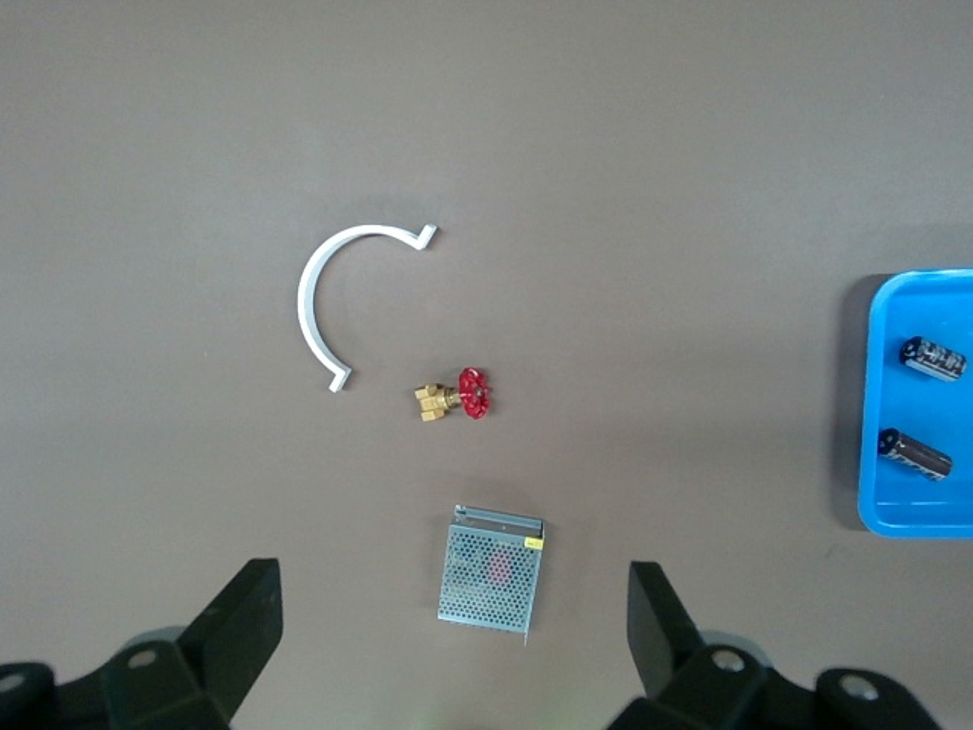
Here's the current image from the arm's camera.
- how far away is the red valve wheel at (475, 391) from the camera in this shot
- 22.9 in
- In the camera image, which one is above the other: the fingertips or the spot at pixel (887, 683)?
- the fingertips
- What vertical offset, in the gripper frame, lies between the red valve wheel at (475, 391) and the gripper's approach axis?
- up: 0.2 in
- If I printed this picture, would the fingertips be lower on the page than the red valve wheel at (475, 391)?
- yes
